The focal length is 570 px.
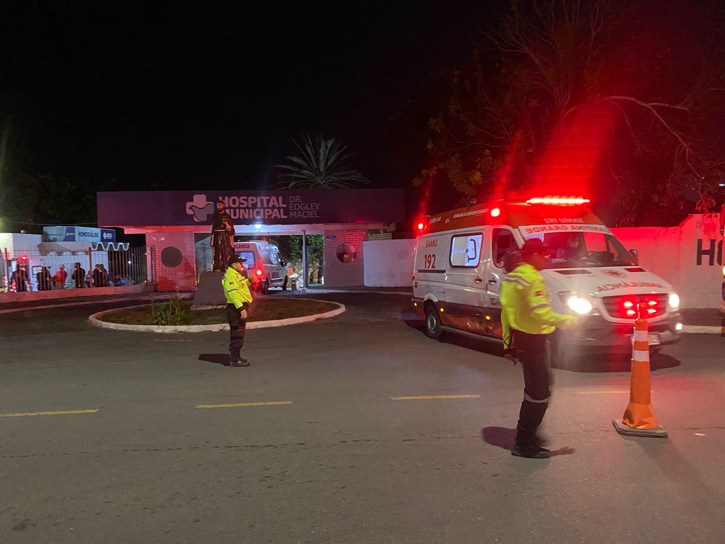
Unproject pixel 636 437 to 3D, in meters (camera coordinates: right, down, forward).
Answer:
(2.47, 1.49, 5.11)

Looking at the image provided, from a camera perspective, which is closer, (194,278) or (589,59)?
(589,59)

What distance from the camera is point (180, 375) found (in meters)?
8.34

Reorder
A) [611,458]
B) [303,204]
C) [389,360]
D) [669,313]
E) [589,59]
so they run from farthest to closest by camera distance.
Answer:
[303,204] > [589,59] > [389,360] > [669,313] > [611,458]

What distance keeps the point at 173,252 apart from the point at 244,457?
2311 cm

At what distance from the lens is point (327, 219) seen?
25000 millimetres

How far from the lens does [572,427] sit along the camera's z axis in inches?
215

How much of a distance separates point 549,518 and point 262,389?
4510mm

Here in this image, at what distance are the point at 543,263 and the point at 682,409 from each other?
8.79ft

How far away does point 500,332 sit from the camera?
8852 millimetres

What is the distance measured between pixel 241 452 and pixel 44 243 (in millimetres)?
32263

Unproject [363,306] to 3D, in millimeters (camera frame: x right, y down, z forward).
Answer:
(21, 1070, 17469)

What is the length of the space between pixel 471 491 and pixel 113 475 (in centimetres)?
280

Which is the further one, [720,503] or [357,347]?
[357,347]

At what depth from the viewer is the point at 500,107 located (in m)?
17.4

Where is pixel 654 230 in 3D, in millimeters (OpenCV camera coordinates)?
(7607, -1093, 14758)

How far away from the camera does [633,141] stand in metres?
17.2

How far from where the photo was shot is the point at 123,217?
79.8ft

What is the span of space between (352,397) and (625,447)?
3092mm

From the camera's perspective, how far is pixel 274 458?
4.82 metres

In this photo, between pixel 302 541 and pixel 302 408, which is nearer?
pixel 302 541

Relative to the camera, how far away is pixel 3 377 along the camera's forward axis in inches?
336

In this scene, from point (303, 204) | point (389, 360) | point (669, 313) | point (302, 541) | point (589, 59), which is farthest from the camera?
point (303, 204)
